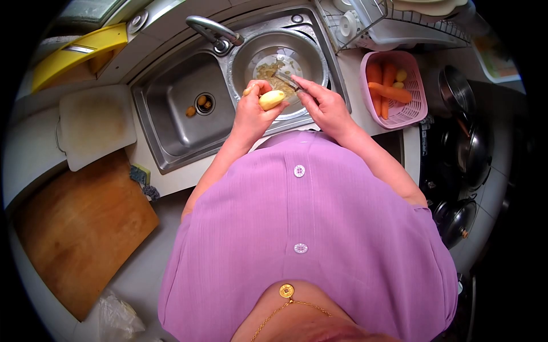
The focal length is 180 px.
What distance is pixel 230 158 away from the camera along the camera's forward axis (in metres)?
0.314

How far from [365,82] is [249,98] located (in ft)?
1.097

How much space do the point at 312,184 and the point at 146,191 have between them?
0.693 metres

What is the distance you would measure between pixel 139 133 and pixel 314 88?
0.675 metres

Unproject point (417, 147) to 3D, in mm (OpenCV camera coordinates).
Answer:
(598, -137, 521)

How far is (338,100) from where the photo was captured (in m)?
0.264

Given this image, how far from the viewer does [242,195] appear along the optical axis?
0.702 feet

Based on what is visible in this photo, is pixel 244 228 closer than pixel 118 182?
Yes

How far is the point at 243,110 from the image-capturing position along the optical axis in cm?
28.1

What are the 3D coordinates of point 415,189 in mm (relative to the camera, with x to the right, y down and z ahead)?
(282, 16, 256)

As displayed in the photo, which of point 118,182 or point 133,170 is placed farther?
point 133,170

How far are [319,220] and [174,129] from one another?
76.1 centimetres

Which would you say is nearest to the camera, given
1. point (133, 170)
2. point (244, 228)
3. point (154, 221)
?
point (244, 228)

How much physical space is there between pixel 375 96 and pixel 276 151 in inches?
16.84

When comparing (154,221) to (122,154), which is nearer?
(122,154)

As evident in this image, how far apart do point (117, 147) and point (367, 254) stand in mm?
841

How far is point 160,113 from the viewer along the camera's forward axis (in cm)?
61.5

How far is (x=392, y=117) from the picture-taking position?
45.4cm

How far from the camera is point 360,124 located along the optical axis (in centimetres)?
50.0

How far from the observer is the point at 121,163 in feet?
1.835

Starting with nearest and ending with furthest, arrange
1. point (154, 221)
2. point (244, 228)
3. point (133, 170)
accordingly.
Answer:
point (244, 228), point (133, 170), point (154, 221)

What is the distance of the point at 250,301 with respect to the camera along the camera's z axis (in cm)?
14.3

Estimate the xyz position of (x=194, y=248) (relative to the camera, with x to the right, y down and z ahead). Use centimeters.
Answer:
(-9.0, 8.0, 18.3)
